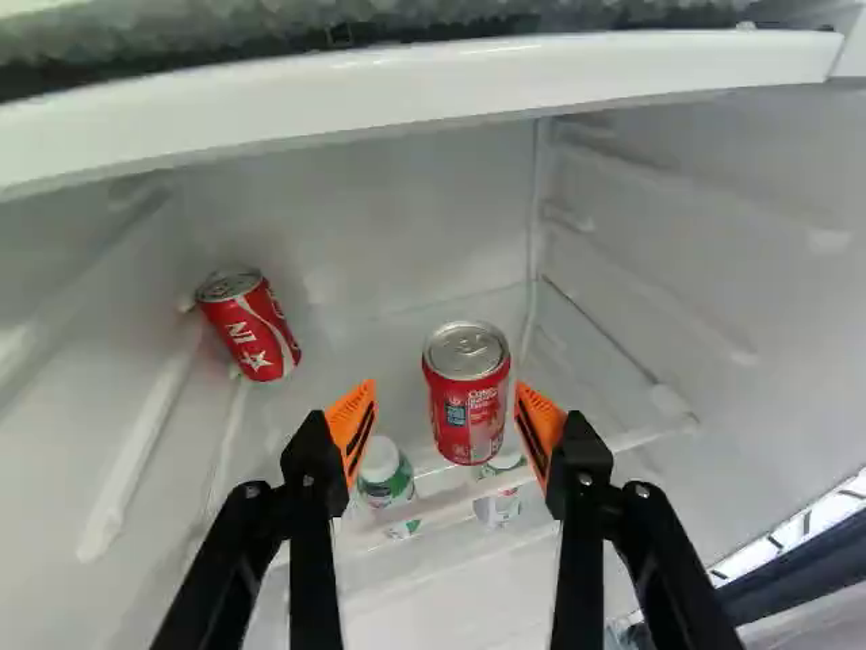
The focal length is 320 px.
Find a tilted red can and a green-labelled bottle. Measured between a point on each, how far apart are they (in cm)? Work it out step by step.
Tilted red can: at (251, 325), depth ≈ 28.8 cm
Green-labelled bottle: at (383, 474), depth ≈ 29.5 cm
Difference in the image plane ≈ 18.0 cm
Depth difference = 29.5 − 28.8 = 0.7 cm
Distance = √(difference in the image plane² + depth difference²) = √(18.0² + 0.7²) = 18.0 cm
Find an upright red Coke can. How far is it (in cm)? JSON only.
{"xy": [468, 406], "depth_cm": 20.0}
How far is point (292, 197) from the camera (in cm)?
32.9
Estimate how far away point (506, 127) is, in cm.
34.7
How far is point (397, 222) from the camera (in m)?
0.37
